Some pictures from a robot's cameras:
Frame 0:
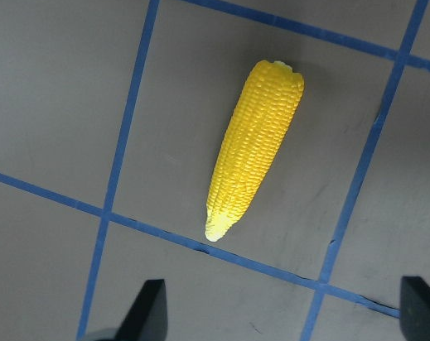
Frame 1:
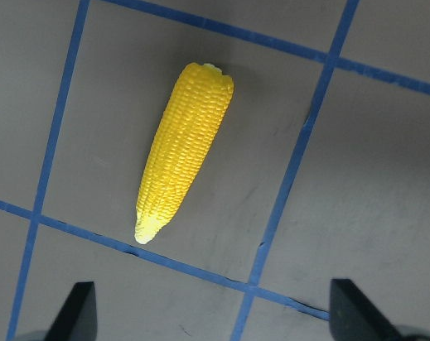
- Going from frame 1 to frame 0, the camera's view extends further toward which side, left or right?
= left
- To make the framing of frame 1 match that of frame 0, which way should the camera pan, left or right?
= left
